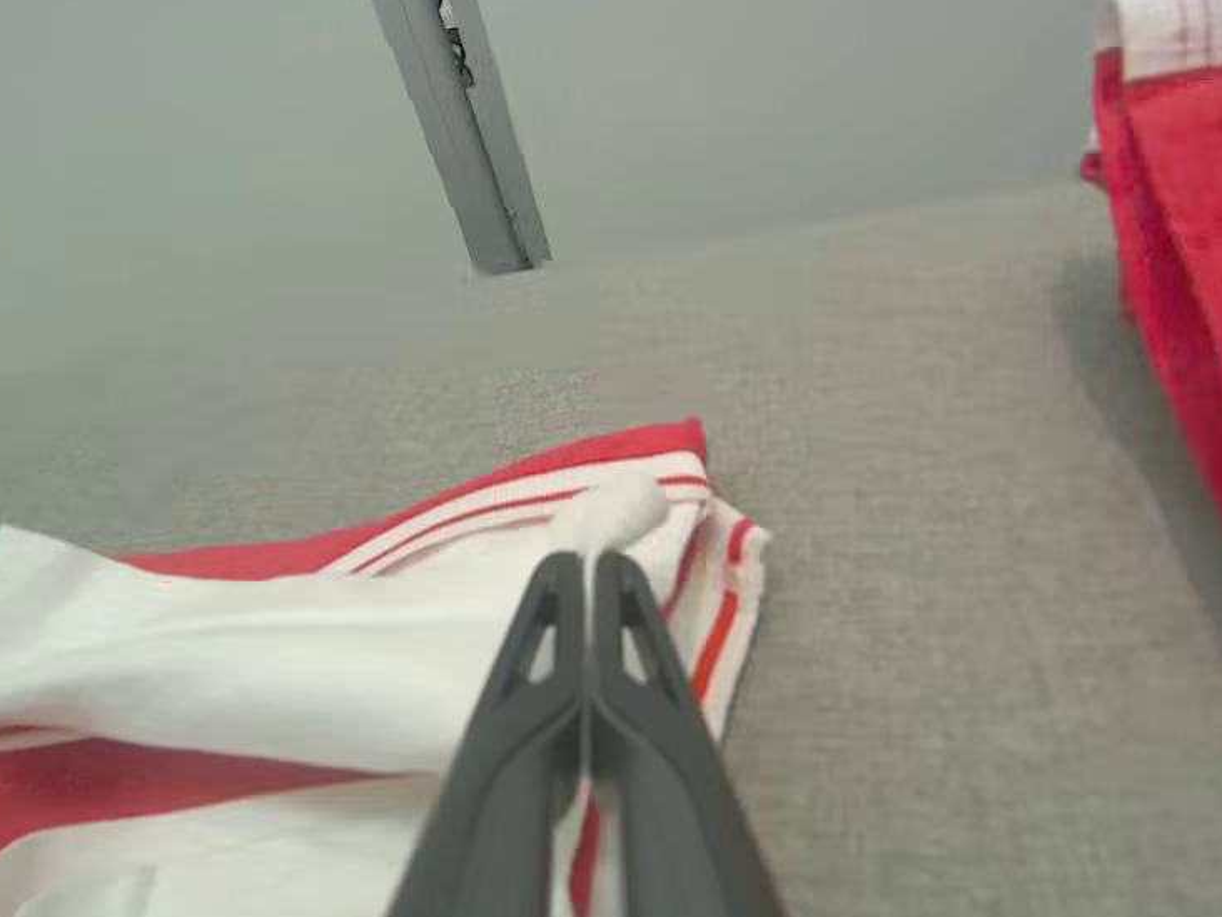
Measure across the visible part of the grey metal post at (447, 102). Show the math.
Physical span ≈ 6.5 cm
Endpoints: (416, 113), (503, 84)
Apparent span = √((503 − 416)² + (113 − 84)²) = 92 px
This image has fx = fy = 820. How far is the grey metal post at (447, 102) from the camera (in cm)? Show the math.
Depth = focal length × physical span ÷ apparent span = 820 × 6.5 ÷ 92 = 57.9 cm
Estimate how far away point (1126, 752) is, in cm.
12.3
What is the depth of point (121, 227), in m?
0.675
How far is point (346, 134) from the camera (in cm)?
58.7
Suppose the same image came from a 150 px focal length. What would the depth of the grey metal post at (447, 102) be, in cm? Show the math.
Depth = focal length × physical span ÷ apparent span = 150 × 6.5 ÷ 92 = 10.6 cm
